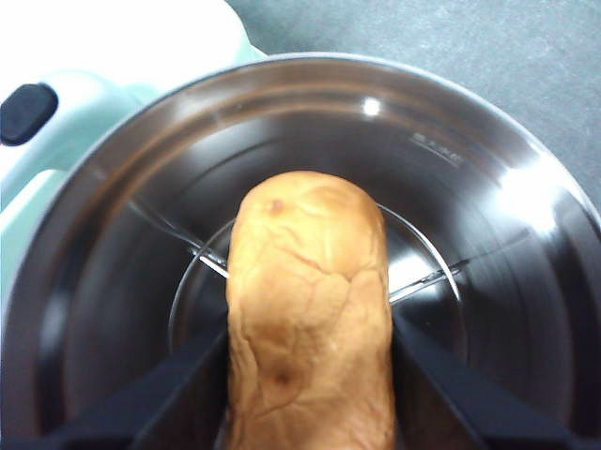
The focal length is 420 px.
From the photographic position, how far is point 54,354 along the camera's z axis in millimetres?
112

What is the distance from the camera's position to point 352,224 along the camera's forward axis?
11.4 centimetres

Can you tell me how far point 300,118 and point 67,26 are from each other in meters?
0.129

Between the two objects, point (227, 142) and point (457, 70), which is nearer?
point (227, 142)

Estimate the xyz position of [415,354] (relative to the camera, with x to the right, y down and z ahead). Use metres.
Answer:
(0.024, 0.029, 0.094)

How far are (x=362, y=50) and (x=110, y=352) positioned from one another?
23.4 cm

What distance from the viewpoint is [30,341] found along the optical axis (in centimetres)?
10.8

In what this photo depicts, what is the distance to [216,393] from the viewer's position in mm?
102

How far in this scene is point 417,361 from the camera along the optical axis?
3.59 inches

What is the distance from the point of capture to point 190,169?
124 mm

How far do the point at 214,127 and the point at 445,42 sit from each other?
21.0cm

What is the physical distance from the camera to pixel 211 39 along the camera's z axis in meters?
0.176

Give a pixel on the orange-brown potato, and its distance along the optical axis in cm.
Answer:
[310, 300], 10.5 cm

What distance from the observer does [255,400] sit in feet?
0.323

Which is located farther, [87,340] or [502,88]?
[502,88]

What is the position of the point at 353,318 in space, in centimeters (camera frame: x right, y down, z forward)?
(1.1, 2.4, 10.5)

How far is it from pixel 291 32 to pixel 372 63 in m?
0.194

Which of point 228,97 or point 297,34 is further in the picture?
point 297,34
